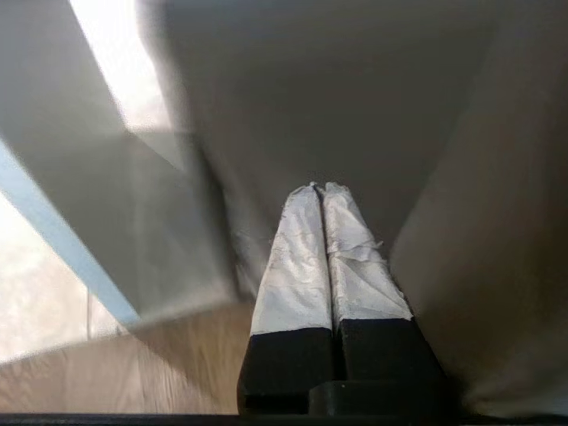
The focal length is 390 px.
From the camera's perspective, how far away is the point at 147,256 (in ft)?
2.841

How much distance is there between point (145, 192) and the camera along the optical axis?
3.238 ft

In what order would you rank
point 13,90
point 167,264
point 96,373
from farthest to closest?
point 167,264 → point 96,373 → point 13,90

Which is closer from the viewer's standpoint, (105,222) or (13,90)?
(13,90)

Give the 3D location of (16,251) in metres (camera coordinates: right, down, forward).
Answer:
(-0.618, 0.088, 0.880)

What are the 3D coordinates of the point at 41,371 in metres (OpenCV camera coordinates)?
(-0.456, 0.298, 0.712)

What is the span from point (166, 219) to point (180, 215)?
0.114 ft

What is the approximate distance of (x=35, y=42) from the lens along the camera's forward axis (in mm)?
589

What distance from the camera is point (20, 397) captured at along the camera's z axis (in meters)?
0.686

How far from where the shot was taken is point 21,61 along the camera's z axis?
1.704ft

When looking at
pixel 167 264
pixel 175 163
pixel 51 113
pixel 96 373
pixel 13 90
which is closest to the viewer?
pixel 13 90

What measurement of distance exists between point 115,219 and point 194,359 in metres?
0.323

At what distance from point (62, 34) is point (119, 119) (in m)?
0.349

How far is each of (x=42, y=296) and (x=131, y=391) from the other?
302 millimetres

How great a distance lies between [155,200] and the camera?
96.9cm

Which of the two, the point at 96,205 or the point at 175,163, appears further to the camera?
the point at 175,163

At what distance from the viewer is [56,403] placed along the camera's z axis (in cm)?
67.8

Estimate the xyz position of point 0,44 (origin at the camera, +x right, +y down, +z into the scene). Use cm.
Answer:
(-35.0, -20.9, 47.4)

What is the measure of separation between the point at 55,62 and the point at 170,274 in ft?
1.490

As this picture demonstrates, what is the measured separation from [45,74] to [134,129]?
54.7 cm

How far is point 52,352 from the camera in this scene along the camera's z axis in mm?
735

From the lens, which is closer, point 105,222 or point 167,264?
point 105,222

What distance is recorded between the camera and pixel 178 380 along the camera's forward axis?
0.699 metres
